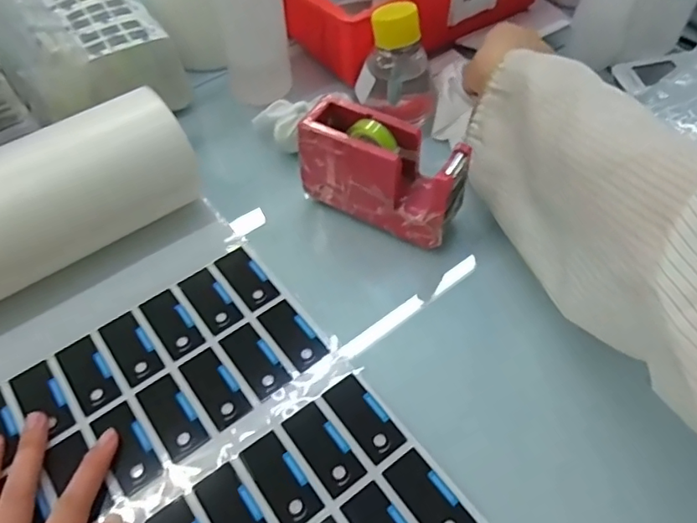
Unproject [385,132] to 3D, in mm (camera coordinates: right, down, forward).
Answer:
(28, -96, 403)

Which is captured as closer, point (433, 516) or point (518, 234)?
point (433, 516)

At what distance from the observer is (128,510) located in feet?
1.065

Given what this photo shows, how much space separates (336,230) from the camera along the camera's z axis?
50.6cm

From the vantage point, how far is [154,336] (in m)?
0.396

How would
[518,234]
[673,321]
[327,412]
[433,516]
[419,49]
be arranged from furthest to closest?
[419,49] → [518,234] → [327,412] → [433,516] → [673,321]

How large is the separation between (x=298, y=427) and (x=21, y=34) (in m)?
0.414

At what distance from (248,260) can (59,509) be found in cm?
20.9

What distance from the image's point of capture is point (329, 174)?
434 mm

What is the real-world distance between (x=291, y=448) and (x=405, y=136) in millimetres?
238

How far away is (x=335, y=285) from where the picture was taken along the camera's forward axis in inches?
20.00

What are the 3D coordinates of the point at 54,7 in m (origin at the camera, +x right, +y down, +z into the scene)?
(-0.284, -0.246, 0.522)

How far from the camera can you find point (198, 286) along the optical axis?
1.385 ft

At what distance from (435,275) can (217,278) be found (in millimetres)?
190

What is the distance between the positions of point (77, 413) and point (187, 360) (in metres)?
0.077

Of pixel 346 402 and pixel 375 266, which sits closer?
pixel 346 402

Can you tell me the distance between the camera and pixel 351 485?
0.333m

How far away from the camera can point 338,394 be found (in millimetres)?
369

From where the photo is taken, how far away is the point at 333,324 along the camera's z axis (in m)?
0.506

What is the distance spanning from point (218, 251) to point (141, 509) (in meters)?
0.196

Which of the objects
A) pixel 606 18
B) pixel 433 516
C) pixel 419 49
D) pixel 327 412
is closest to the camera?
pixel 433 516

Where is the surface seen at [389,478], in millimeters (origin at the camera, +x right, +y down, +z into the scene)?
(26, 134, 335)

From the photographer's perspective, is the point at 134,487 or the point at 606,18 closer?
the point at 134,487
